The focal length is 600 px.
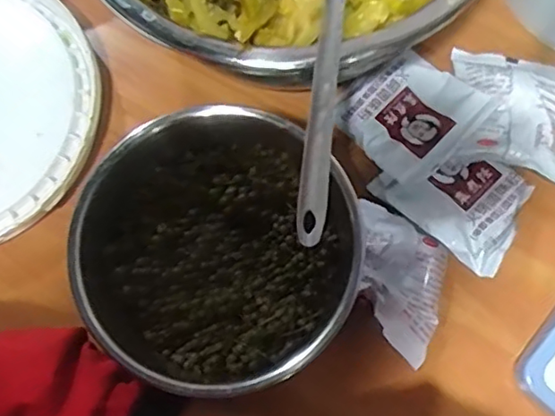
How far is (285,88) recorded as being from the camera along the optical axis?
0.427 metres

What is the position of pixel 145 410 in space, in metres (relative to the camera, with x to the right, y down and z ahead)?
(-0.076, 0.116, 0.343)

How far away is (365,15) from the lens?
320 millimetres

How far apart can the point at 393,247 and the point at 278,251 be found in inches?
2.77

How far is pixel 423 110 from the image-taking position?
404 millimetres

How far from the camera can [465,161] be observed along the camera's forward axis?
0.387 m

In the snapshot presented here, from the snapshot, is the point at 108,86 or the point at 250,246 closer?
the point at 250,246

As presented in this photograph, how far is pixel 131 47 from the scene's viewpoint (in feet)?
1.506

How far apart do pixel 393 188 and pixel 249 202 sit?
9.5 cm

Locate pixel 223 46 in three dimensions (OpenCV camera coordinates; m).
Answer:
(-0.029, -0.086, 0.319)

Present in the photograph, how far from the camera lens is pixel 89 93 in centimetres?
42.8

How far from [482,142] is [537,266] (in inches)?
3.52

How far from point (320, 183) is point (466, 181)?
5.20 inches

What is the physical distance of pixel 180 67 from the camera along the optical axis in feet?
1.565

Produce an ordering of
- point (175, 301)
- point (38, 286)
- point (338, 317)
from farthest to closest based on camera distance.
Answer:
point (38, 286), point (175, 301), point (338, 317)

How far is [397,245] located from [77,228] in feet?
0.629

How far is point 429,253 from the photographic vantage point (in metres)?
0.373

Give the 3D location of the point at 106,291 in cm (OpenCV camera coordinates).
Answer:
(-10.0, 4.9, 34.9)

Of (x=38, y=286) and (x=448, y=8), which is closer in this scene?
(x=448, y=8)

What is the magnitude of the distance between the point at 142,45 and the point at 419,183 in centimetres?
23.5

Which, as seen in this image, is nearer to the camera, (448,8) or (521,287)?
(448,8)

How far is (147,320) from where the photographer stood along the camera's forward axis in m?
0.356

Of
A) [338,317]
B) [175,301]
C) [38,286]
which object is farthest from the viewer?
[38,286]
